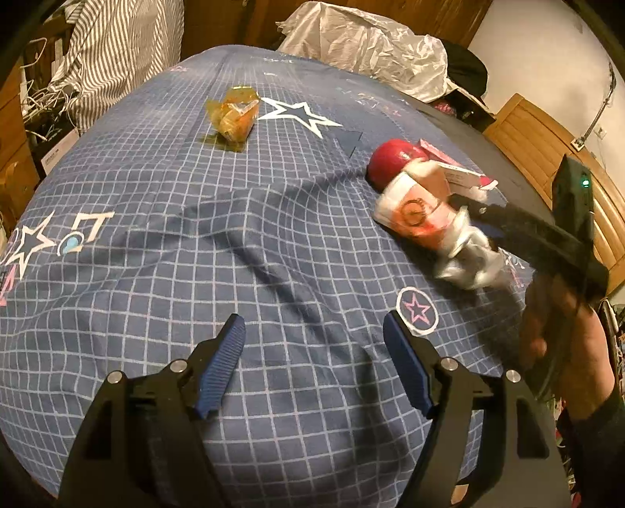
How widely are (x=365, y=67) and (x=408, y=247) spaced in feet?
4.746

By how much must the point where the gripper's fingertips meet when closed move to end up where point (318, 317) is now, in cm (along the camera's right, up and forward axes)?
(0.3, 0.1, 1.0)

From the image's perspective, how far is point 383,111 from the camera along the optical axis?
1.757 feet

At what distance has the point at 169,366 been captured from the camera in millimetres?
68

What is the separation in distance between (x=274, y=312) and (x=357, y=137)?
0.320m

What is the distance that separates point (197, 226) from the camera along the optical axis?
0.147 metres

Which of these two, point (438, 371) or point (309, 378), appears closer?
point (438, 371)

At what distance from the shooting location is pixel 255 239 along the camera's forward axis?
0.153m

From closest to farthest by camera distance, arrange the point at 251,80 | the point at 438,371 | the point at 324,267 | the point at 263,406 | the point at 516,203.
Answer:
the point at 438,371 → the point at 263,406 → the point at 324,267 → the point at 251,80 → the point at 516,203

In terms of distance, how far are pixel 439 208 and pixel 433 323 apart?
0.310 feet

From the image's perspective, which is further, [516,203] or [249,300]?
[516,203]

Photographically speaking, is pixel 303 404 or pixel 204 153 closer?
pixel 303 404

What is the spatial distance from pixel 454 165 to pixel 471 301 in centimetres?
29.8

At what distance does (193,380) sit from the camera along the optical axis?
6.6cm

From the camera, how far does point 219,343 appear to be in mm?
86

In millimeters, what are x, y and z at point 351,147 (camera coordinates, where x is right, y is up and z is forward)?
(52, 162, 314)

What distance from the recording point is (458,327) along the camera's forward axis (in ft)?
0.577

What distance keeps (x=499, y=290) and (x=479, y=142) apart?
117.8 cm

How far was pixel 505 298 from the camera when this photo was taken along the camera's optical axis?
0.227m

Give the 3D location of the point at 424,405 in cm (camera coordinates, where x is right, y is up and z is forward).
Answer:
(3.5, -4.6, 6.1)

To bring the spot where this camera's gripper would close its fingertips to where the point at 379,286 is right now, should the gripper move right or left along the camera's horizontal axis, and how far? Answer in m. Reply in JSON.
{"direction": "right", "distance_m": 0.048}

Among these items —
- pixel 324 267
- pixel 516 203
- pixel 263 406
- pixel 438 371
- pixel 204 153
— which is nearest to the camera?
pixel 438 371

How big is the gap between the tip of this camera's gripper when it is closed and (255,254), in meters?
0.056

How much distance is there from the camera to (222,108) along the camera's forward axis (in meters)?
0.196

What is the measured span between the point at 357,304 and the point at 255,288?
0.220 feet

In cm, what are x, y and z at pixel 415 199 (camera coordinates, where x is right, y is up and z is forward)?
(8.5, 5.3, 18.9)

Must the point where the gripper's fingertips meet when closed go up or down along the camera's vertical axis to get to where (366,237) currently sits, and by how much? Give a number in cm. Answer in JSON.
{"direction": "up", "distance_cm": 5.5}
